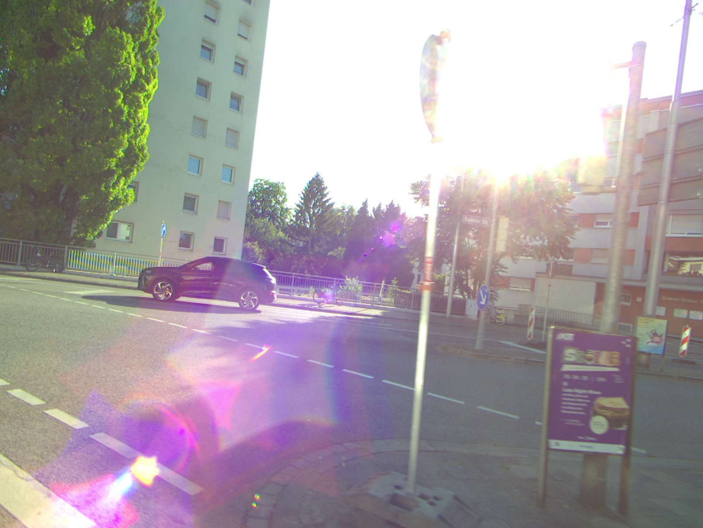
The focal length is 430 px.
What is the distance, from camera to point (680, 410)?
23.9 ft

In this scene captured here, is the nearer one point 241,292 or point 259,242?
point 241,292

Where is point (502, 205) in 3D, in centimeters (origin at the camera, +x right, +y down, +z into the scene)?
(362, -134, 1049)

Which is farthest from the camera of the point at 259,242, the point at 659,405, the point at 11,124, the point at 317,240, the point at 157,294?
the point at 259,242

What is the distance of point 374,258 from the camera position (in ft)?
261

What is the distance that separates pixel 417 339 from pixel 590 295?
27.4 metres

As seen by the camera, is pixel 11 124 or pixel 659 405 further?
pixel 11 124

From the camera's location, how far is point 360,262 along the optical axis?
256ft

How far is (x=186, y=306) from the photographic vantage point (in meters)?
13.3

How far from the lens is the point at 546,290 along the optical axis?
3601 centimetres

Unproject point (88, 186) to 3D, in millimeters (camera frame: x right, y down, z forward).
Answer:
(-11980, -3390, 19669)

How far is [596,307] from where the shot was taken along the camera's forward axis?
34.8 m

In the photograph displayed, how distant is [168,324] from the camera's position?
900 centimetres

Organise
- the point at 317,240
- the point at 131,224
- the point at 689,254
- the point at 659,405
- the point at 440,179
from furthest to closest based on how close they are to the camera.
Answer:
1. the point at 317,240
2. the point at 689,254
3. the point at 131,224
4. the point at 659,405
5. the point at 440,179

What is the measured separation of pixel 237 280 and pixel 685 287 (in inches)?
1195

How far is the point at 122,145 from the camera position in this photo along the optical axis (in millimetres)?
20155

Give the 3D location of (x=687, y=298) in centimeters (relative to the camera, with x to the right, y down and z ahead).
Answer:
(2361, 237, 3079)

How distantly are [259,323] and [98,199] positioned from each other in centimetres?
1374

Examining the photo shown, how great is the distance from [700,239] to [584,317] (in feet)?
29.0

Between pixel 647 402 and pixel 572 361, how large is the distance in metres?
5.83

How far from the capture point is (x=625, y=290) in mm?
3280

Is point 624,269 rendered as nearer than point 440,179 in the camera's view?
No

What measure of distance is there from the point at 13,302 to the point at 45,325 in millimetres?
2924
